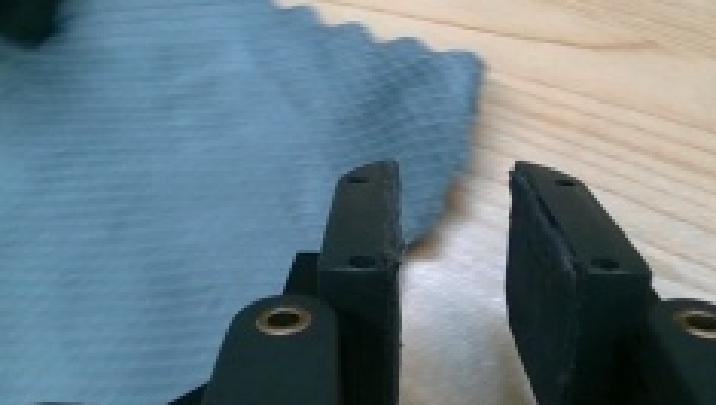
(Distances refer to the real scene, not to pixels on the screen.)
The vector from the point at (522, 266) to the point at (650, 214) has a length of 5.0 cm.
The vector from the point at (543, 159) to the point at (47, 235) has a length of 10.6 cm.
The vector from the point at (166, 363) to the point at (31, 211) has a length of 5.0 cm.
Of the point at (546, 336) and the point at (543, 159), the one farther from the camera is the point at (543, 159).
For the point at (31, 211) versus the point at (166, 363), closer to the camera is the point at (166, 363).
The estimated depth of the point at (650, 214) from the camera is 12.8 cm.
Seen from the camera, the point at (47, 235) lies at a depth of 14.3 cm.
